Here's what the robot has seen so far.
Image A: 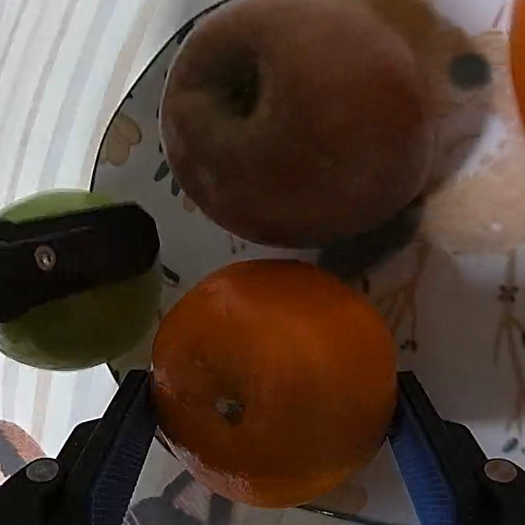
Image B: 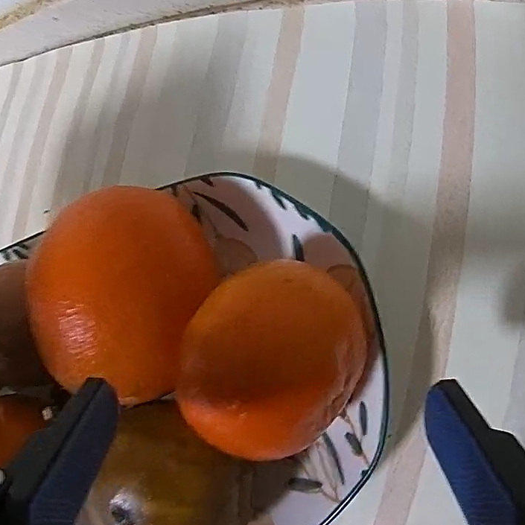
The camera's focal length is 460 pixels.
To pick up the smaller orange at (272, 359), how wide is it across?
around 0.062 metres
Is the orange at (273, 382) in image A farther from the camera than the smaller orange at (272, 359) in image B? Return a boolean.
false
